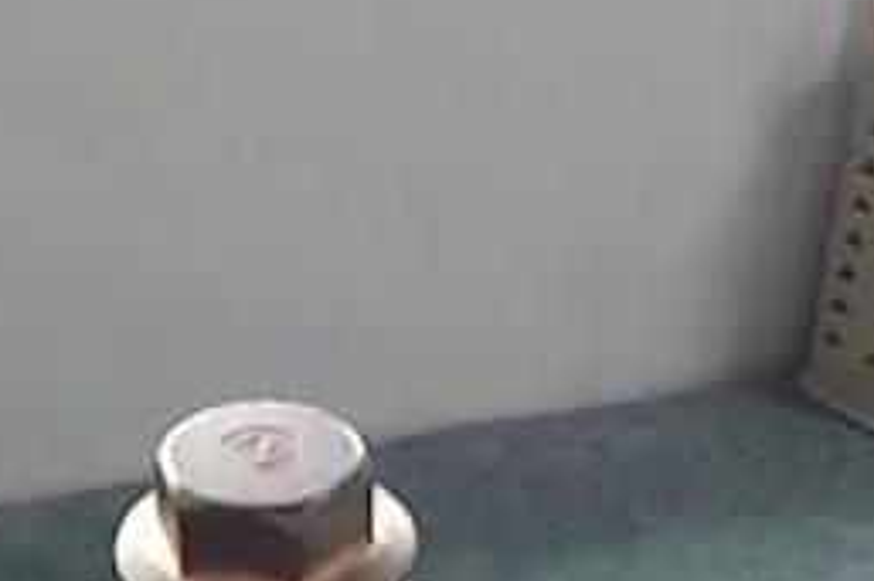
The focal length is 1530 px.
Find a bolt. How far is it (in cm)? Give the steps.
Pixel: (263, 484)
Endpoints: (158, 496), (372, 496)
Apparent span = 372 - 158 = 214 px
Actual span ≈ 1.7 cm
Distance = focal length * actual span / apparent span = 1530 * 1.7 / 214 = 12.2 cm
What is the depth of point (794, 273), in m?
0.705
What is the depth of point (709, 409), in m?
0.688
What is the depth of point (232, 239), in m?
0.561
